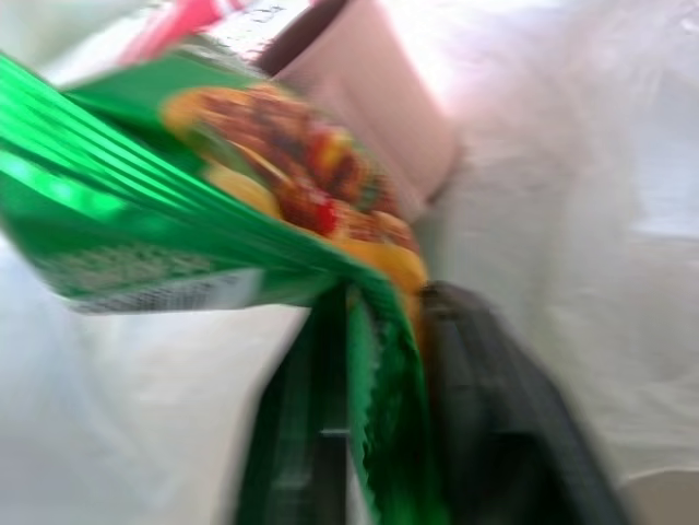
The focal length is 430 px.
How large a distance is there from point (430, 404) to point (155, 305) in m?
0.05

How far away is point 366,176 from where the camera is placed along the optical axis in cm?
9.1

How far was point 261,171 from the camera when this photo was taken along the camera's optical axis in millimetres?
69

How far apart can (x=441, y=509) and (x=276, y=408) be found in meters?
0.03

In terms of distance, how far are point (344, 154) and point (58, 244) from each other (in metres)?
0.05

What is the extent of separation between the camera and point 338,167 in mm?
85

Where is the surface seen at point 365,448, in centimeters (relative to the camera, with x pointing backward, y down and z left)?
(-6.6, 2.9, -0.3)

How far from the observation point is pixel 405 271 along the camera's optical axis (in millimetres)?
83

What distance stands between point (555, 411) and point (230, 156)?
6.0 centimetres

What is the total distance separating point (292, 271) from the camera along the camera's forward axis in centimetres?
7.0

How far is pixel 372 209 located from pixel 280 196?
24 millimetres

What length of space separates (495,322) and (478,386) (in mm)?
15

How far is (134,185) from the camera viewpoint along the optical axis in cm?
5.7

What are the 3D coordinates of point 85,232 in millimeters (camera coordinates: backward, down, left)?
(-60, -4, 37)

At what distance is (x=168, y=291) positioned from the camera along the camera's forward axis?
6.9 centimetres

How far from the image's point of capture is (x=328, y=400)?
0.06 meters

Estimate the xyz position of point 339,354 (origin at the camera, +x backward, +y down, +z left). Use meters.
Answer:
(-0.070, 0.015, 0.001)

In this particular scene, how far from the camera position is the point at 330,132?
90 millimetres
